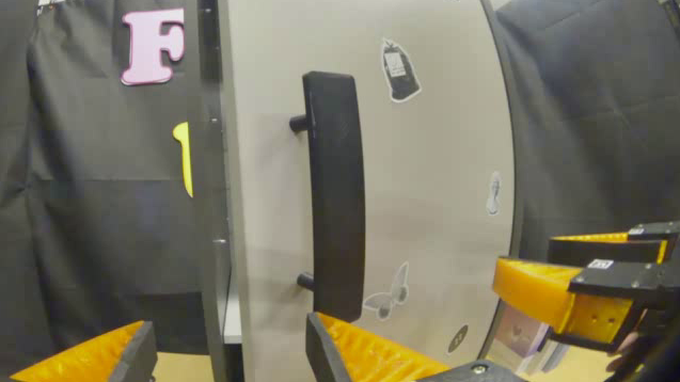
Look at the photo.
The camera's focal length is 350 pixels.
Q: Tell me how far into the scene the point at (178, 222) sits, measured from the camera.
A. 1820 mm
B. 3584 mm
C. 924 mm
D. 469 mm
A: C
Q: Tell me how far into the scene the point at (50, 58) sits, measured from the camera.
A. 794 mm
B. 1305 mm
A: A
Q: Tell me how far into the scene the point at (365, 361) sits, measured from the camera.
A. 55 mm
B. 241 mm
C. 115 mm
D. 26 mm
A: C
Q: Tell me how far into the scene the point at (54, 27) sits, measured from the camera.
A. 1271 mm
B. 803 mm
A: B
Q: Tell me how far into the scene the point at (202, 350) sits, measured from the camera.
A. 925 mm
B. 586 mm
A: A
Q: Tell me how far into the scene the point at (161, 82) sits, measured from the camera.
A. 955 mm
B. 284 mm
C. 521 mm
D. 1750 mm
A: A
